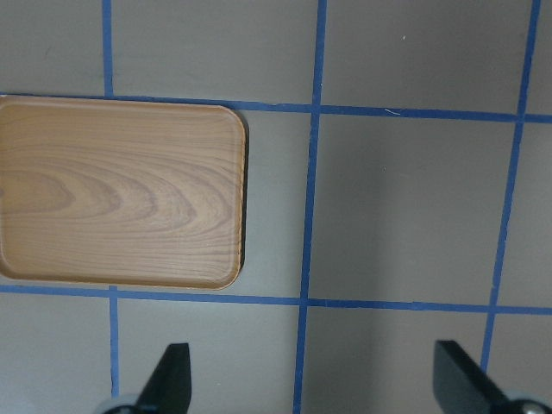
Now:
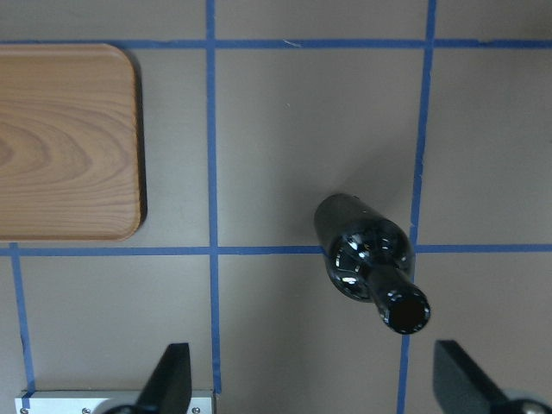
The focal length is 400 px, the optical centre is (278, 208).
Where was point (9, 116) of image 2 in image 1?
[122, 167]
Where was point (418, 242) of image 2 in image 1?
[498, 303]
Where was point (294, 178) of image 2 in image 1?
[385, 237]
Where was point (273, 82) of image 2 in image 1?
[372, 147]
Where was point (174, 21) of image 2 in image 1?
[284, 88]
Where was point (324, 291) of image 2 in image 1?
[406, 345]
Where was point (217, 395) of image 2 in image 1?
out of view
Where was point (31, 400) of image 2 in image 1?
out of view
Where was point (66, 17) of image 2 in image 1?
[184, 80]
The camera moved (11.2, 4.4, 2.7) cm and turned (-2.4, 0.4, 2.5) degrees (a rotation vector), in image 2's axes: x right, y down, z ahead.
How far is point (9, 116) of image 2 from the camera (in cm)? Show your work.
Same point in image 1: (122, 167)
Lens distortion: small
Corrected for the turn = (122, 167) rotated by (2.4, -0.4, -2.5) degrees = (116, 157)
Parallax in x = 116 - 9 = 107 px
Pixels from centre = 116 - 278 = -162 px
Depth = (focal length * move right - pixels from centre * move ahead) / parallax = (400 * 11.2 - (-162) * 2.7) / 107 = (4480 - (-437.4)) / 107 = 4917.4 / 107 = 46.0 cm
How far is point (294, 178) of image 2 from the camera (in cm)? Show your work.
Same point in image 1: (385, 237)
Lens distortion: small
Corrected for the turn = (385, 237) rotated by (2.4, -0.4, -2.5) degrees = (383, 216)
Parallax in x = 383 - 294 = 89 px
Pixels from centre = 383 - 278 = 105 px
Depth = (focal length * move right - pixels from centre * move ahead) / parallax = (400 * 11.2 - 105 * 2.7) / 89 = (4480 - 283.5) / 89 = 4196.5 / 89 = 47.2 cm
